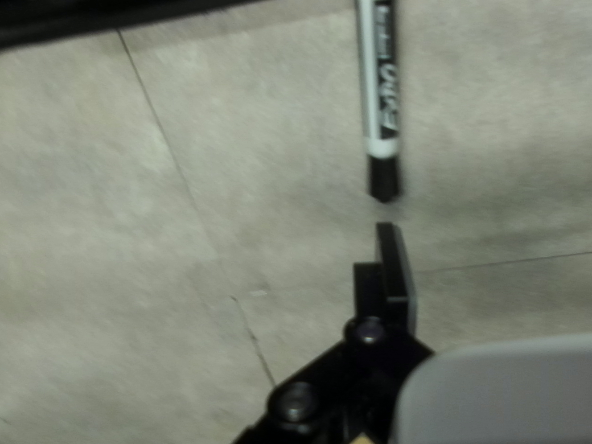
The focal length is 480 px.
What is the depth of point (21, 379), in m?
0.404
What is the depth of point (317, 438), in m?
0.095
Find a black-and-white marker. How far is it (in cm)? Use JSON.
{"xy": [381, 191], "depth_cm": 27.2}
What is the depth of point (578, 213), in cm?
27.9
